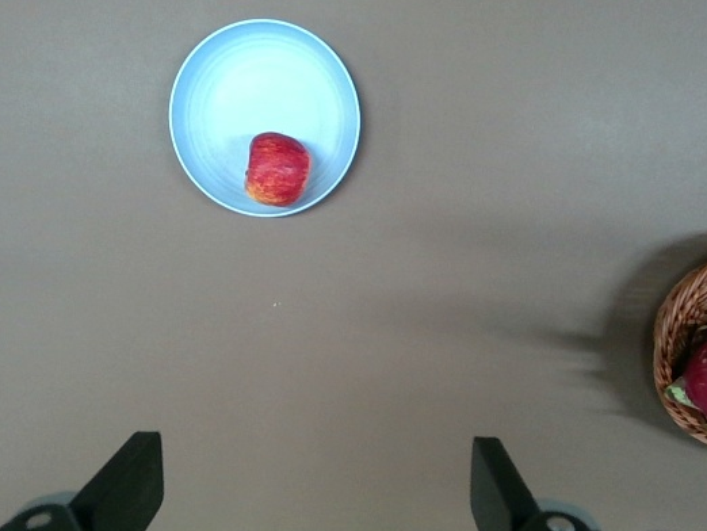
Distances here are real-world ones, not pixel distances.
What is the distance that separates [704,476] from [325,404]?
0.487m

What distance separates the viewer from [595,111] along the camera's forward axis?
563 mm

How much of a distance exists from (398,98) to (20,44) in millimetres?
403

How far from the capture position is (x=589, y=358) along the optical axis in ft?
2.044

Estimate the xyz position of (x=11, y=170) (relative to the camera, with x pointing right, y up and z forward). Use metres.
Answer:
(-0.380, 0.106, 0.577)

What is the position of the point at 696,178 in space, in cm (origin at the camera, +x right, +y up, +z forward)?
(37.9, 9.7, 57.7)

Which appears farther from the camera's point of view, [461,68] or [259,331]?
[259,331]

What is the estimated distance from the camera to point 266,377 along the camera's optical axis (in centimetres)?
62.8

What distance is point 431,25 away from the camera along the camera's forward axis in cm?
54.5

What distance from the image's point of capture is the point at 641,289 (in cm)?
60.5

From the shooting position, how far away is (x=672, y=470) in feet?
2.147

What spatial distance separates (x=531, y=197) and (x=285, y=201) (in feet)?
0.892

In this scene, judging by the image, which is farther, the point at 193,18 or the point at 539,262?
the point at 539,262

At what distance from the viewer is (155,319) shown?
0.614 m

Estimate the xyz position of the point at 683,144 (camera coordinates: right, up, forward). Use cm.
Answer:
(36.0, 13.2, 57.0)

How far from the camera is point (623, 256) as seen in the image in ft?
1.957

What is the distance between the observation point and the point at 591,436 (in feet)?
2.116

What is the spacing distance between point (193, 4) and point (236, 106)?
0.110 meters

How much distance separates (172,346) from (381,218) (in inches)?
11.36

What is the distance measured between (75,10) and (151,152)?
0.161 m

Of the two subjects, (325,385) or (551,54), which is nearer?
(551,54)
